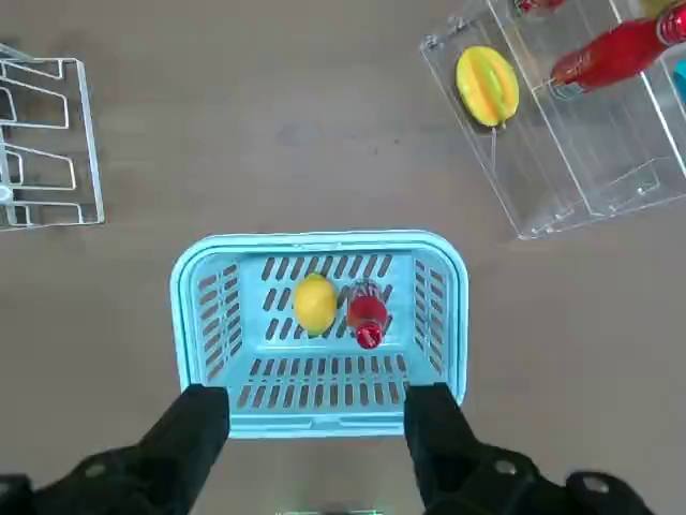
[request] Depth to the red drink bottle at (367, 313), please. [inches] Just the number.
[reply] 19.2
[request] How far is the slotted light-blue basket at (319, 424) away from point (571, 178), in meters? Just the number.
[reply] 0.490
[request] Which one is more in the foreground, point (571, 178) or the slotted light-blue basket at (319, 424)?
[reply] slotted light-blue basket at (319, 424)
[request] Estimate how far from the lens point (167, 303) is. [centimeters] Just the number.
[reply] 63.7
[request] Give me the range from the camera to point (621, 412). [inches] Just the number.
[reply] 26.2
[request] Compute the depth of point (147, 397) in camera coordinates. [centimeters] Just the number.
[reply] 66.4
